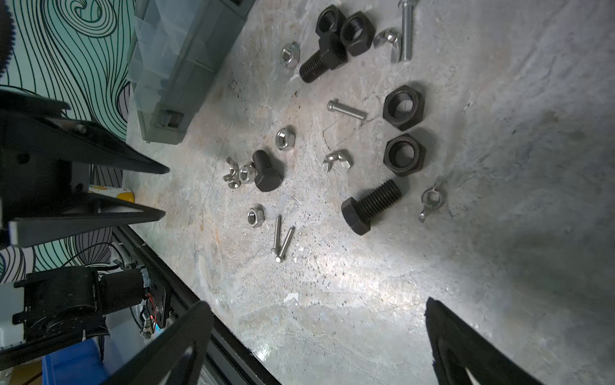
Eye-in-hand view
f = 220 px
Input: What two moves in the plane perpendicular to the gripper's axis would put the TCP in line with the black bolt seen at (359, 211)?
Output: right 1.3 inches, then up 0.3 inches
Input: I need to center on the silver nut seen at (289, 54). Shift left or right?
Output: left
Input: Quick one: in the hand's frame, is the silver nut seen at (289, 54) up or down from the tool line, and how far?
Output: up 4.2 inches
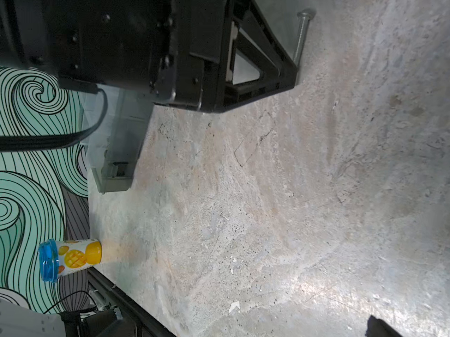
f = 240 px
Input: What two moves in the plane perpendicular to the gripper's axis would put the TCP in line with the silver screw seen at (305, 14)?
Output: right 1.8 inches, then up 4.8 inches
